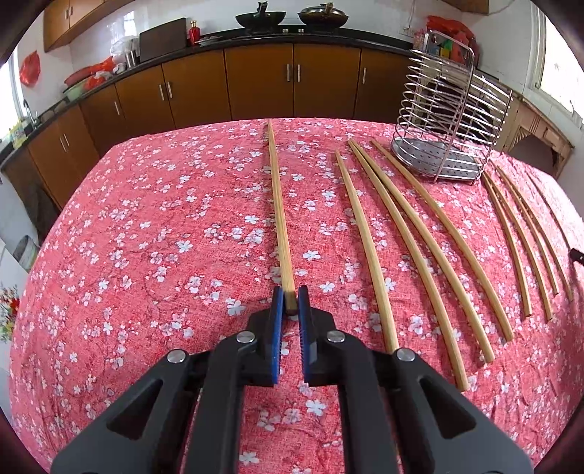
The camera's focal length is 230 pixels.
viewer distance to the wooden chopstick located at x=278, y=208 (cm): 16.6
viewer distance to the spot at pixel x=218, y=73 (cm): 92.5
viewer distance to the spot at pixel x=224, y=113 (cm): 112.3
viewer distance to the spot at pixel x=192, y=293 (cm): 12.5
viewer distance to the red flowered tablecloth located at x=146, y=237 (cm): 15.2
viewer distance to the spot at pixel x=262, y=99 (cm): 108.5
